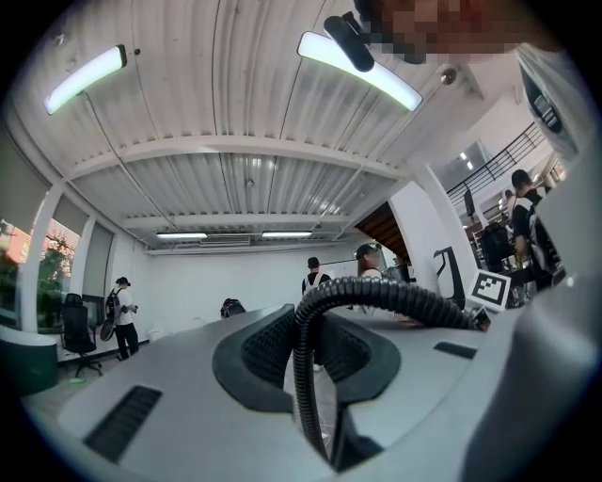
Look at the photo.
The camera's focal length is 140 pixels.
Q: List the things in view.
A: People, ceiling lights, office chair, black ribbed hose, windows, railing
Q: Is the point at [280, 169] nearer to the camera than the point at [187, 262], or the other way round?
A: the point at [280, 169]
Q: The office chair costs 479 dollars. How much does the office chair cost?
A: The office chair costs 479 dollars.
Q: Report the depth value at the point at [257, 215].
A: approximately 2.90 m
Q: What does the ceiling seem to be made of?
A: Corrugated metal
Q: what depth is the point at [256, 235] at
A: approximately 3.92 m
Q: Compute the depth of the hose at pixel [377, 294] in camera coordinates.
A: approximately 0.08 m
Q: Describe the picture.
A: A fisheye view of a bright indoor space with a corrugated ceiling, several people standing around, and a black ribbed hose over a grey surface in the foreground.
